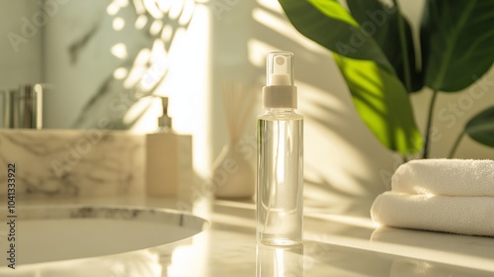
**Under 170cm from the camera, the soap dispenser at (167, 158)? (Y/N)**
Y

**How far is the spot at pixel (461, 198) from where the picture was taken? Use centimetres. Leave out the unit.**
87.3

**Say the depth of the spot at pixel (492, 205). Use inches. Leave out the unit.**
33.6

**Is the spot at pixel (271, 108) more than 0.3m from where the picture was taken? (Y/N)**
Y

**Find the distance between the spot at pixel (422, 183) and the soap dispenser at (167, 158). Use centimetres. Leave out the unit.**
52.8

